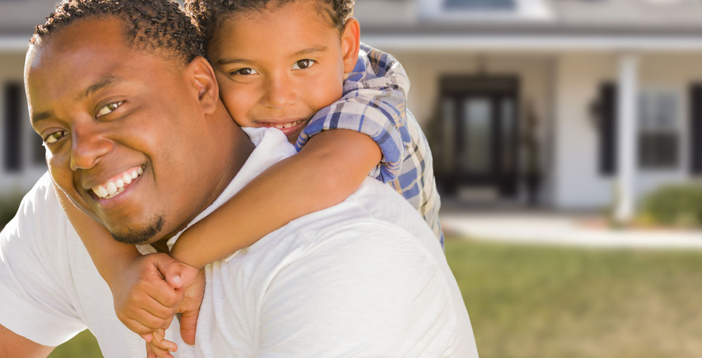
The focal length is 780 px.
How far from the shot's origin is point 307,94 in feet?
6.63

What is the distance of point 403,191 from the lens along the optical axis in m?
2.14

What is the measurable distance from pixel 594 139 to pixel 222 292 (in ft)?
49.0

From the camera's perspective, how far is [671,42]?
13.7m

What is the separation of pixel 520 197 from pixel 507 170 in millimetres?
651

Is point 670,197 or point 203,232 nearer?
point 203,232

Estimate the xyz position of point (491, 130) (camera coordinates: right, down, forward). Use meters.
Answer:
(3.04, -1.05, 16.88)

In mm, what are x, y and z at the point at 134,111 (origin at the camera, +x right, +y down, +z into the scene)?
(-440, -137, 1586)

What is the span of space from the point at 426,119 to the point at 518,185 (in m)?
2.43

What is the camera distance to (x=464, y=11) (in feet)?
52.8

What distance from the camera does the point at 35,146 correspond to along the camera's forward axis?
50.4ft

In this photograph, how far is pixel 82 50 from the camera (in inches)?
62.0

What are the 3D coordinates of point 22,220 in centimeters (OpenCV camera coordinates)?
(-86, 11, 204)

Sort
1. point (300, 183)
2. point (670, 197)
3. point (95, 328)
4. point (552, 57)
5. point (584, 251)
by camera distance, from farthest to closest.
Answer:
1. point (552, 57)
2. point (670, 197)
3. point (584, 251)
4. point (95, 328)
5. point (300, 183)

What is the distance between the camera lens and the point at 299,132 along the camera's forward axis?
2068mm

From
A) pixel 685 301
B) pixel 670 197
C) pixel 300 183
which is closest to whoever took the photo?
pixel 300 183

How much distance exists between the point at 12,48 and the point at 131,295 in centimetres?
1334

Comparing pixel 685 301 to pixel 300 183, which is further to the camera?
pixel 685 301

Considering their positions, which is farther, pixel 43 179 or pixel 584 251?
pixel 584 251

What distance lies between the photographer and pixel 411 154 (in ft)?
7.06

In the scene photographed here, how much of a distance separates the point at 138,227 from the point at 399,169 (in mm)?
641

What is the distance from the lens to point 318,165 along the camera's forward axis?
5.29 feet

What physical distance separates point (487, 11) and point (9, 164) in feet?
33.1
